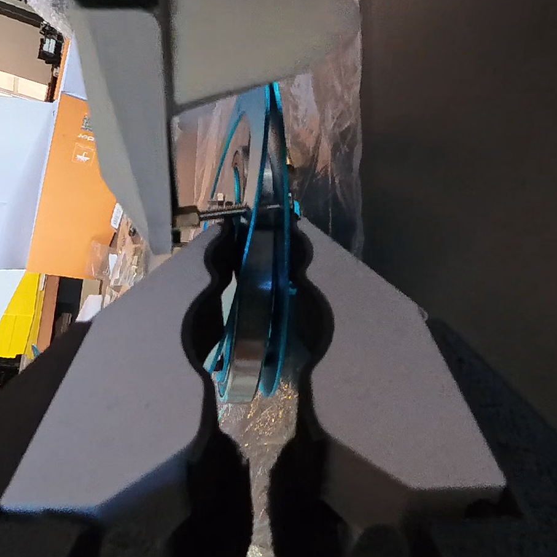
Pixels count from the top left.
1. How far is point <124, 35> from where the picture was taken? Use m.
Approximately 0.090 m.
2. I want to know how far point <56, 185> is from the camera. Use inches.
That's 19.6 in.
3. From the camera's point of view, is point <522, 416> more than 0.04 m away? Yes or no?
Yes
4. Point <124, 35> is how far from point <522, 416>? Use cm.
approx 9.4 cm
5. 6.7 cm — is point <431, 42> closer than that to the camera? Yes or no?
No
